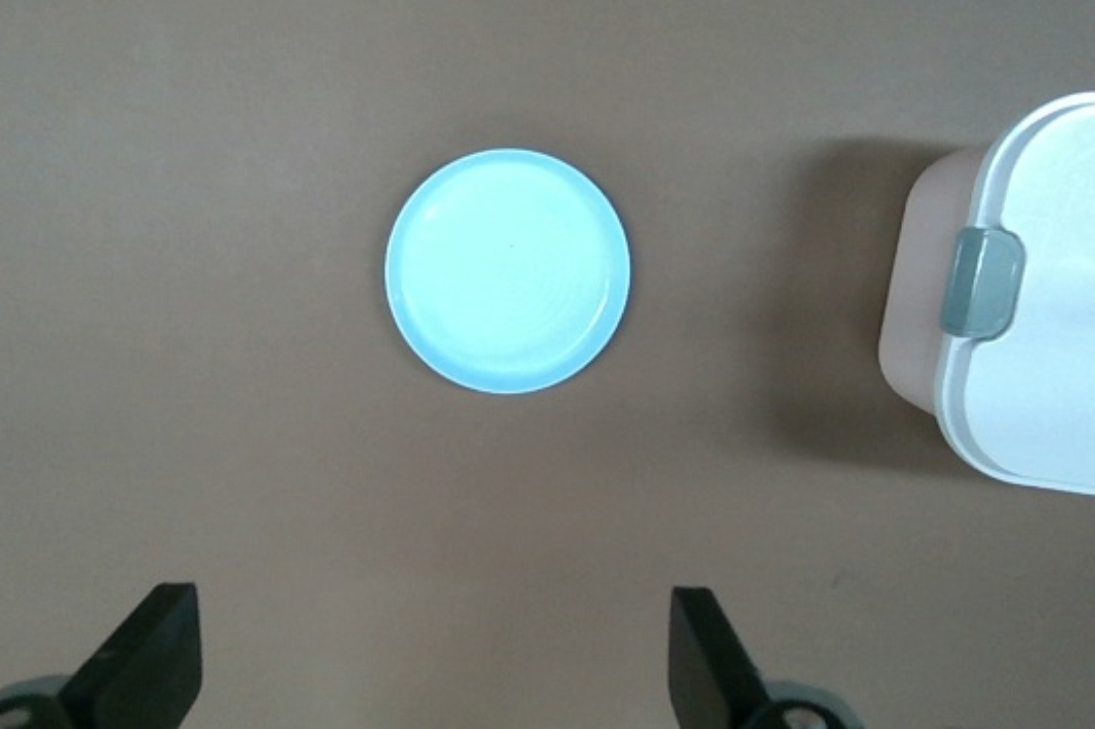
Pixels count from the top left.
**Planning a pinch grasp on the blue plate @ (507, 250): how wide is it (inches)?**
7.3

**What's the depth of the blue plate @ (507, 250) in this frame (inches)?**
24.2

